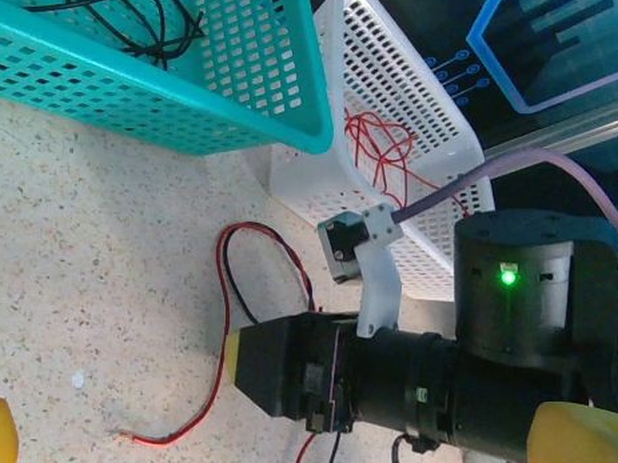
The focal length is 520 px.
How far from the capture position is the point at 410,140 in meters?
0.702

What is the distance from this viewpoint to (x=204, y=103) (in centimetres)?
27.3

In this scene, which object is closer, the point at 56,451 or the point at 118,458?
the point at 56,451

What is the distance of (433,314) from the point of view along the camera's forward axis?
0.697m

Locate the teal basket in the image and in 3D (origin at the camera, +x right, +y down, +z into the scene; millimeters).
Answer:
(104, 67), at (-91, -73, 224)

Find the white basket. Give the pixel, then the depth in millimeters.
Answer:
(363, 46), 581 millimeters

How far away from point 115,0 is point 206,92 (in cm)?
17.1

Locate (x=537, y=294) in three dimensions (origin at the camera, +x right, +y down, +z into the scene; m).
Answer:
(0.097, 0.027, 0.230)

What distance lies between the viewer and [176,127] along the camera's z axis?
0.331 meters

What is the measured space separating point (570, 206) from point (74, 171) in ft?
2.531

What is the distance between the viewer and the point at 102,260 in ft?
1.026

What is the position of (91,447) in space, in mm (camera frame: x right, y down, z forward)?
(-120, 119, 273)

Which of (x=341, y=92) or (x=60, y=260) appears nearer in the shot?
(x=60, y=260)

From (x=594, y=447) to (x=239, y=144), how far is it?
0.316 meters

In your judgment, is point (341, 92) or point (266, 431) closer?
point (266, 431)

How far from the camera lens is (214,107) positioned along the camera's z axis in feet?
0.913

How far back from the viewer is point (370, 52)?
0.590 metres

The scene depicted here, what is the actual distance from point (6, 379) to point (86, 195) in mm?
121

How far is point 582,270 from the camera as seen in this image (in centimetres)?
22.8
